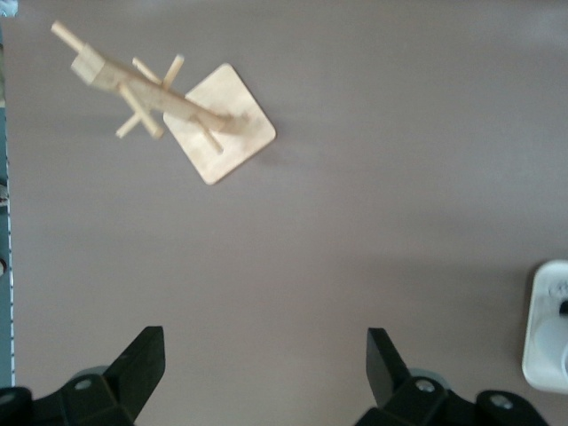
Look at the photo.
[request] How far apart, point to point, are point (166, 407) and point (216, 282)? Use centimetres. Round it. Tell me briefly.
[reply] It's about 30 cm.
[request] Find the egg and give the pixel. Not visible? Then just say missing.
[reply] missing
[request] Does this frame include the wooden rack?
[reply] Yes.
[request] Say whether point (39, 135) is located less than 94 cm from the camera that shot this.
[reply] Yes.
